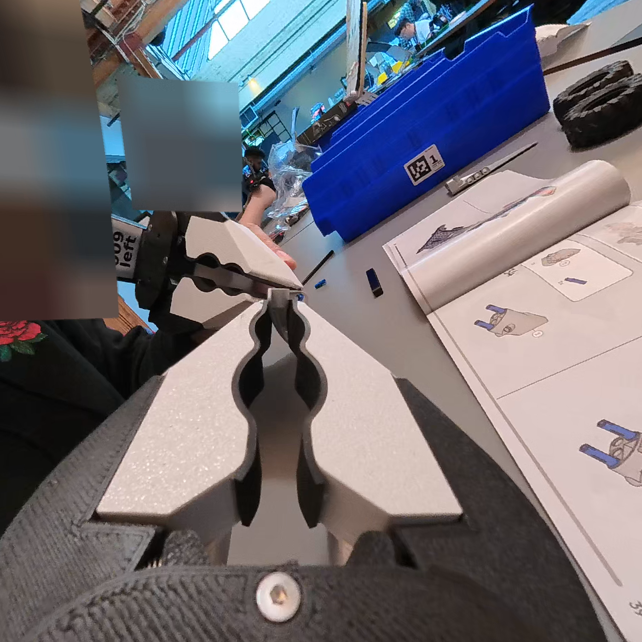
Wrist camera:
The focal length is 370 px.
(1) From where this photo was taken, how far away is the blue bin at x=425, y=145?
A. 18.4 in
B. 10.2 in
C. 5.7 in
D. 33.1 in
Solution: A
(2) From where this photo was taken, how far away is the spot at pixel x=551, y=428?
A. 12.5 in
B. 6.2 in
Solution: B
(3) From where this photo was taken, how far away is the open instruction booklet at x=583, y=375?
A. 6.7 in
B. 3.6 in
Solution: A
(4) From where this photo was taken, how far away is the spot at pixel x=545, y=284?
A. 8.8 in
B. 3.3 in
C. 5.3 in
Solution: A
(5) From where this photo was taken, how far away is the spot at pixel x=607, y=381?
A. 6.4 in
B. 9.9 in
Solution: A
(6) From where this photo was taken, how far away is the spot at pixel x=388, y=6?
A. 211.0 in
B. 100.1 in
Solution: A
